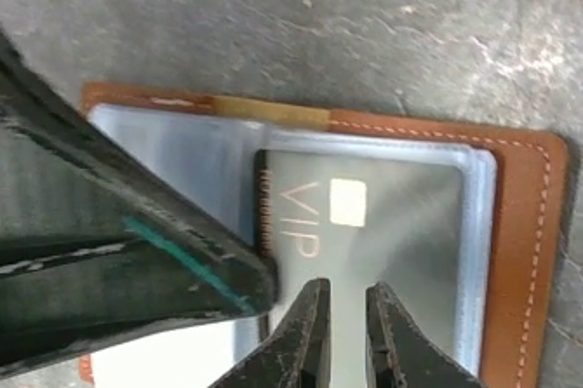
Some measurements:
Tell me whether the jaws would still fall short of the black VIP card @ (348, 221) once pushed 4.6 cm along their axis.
No.

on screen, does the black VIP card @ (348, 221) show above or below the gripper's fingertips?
Above.

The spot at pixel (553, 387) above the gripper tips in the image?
No.

